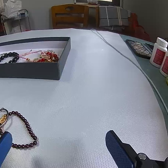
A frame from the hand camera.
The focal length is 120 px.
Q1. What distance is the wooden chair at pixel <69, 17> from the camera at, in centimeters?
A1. 111.0 cm

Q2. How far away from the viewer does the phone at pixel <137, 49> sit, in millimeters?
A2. 403 mm

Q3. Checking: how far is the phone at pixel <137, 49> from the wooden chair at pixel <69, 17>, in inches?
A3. 38.4 in

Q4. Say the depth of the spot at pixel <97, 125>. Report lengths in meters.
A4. 0.162 m

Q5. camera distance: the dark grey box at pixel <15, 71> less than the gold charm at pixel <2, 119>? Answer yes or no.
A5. no

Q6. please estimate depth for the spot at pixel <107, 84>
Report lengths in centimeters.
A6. 23.8 cm

